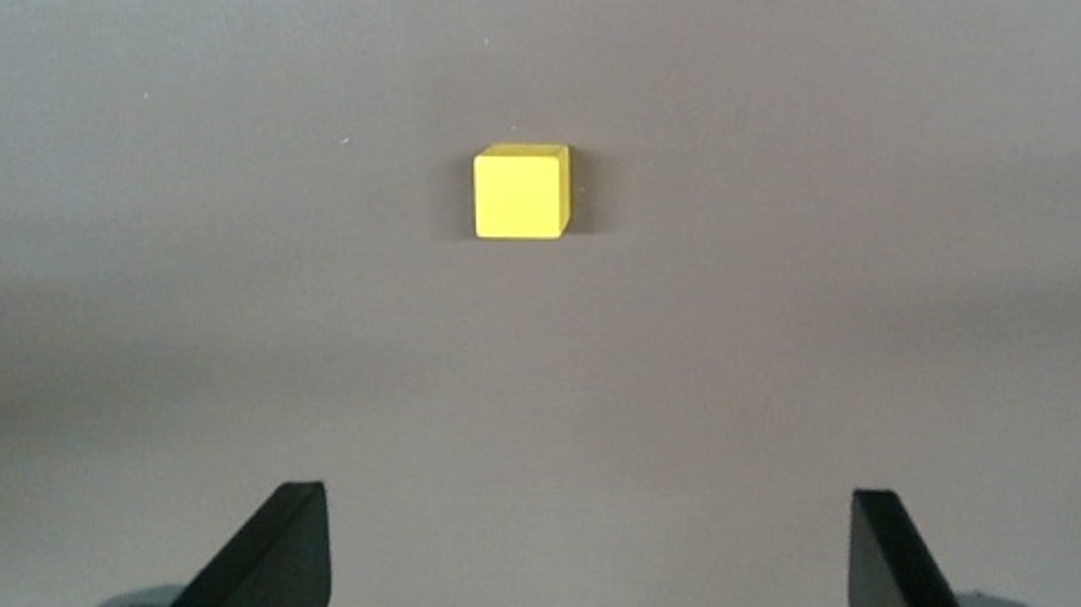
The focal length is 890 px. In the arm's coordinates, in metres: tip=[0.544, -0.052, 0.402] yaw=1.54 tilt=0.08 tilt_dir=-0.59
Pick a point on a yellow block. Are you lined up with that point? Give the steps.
Yellow block: at (520, 182)
Where the gripper would land: (659, 165)
Error right in the image ≈ -0.079 m
Error up in the image ≈ -0.001 m
Image right, in the arm's axes = (cos(yaw), sin(yaw)) = (cos(1.54), sin(1.54)) = (0.031, 1.000)
Image up, in the arm's axes = (-sin(yaw), cos(yaw)) = (-1.000, 0.031)
Move = error right × image right + error up × image up = -0.079 × (0.031, 1.000) + (-0.001) × (-1.000, 0.031) = (-0.001, -0.079) m
New position = tip + move = (0.544, -0.052) + (-0.001, -0.079) = (0.543, -0.131) m
Length of the move = √((-0.001)² + (-0.079)²) = 0.079 m
Lined up (within 0.02 m)? 0.079 ≥ 0.02, so no
